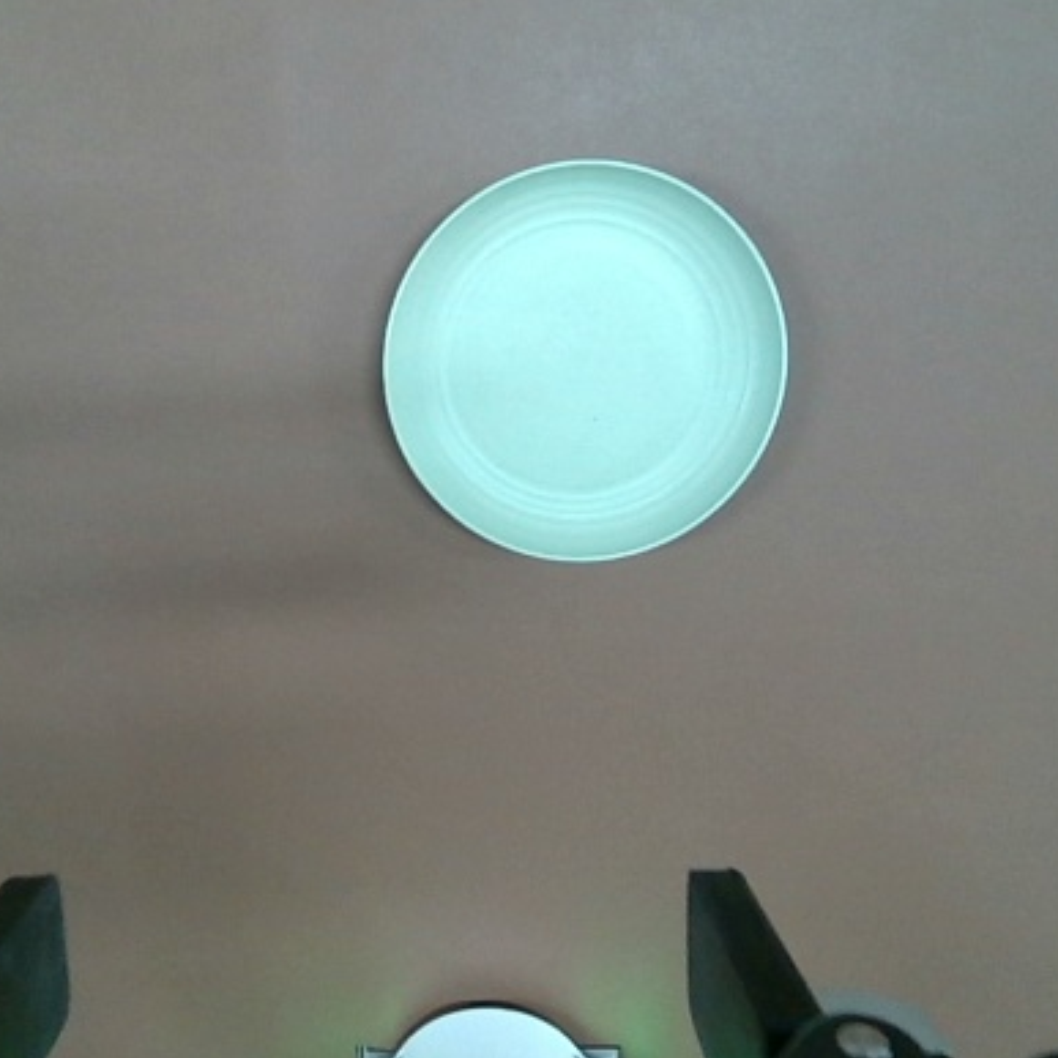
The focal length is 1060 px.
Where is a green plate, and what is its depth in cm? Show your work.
Location: (589, 323)
Endpoints: (384, 360), (785, 360)
Apparent span = 785 - 384 = 401 px
Physical span ≈ 22.5 cm
Depth = focal length * physical span / apparent span = 1060 * 22.5 / 401 = 59.5 cm
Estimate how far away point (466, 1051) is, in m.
0.708
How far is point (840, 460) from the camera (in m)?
0.621
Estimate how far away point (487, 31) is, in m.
0.567
